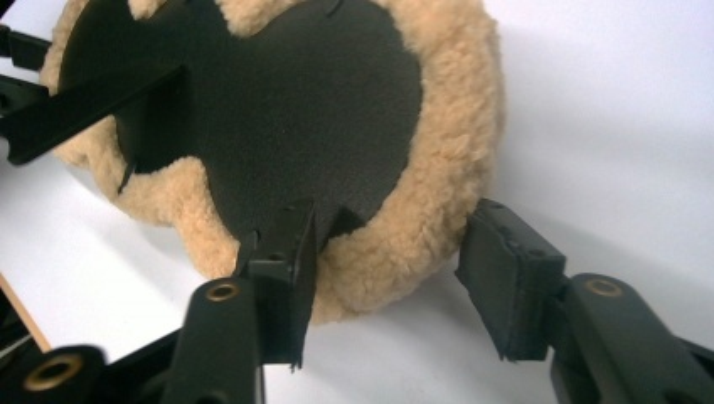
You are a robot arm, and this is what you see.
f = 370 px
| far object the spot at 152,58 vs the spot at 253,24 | The spot at 152,58. |
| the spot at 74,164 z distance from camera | 206 millimetres. |
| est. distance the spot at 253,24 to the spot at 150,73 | 59 millimetres. |
